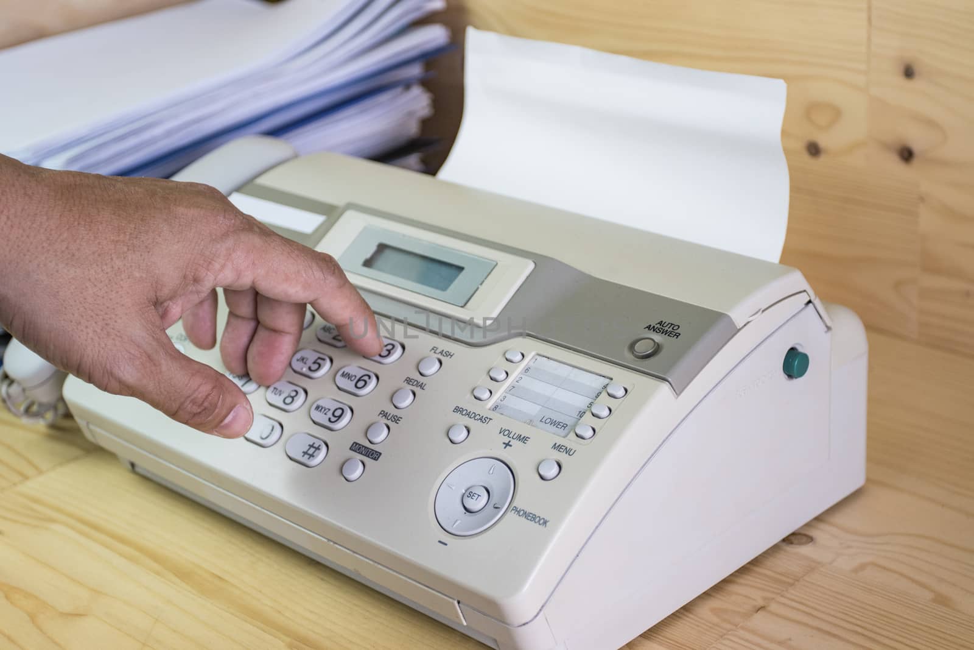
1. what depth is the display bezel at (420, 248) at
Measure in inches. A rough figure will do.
33 inches.
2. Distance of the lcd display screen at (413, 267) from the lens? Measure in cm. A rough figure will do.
83 centimetres.
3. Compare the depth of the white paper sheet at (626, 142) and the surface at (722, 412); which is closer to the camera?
The surface at (722, 412).
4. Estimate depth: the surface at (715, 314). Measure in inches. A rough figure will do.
28 inches.
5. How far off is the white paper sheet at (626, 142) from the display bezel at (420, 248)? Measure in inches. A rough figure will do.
6 inches.
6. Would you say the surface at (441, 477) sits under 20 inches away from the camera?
No.
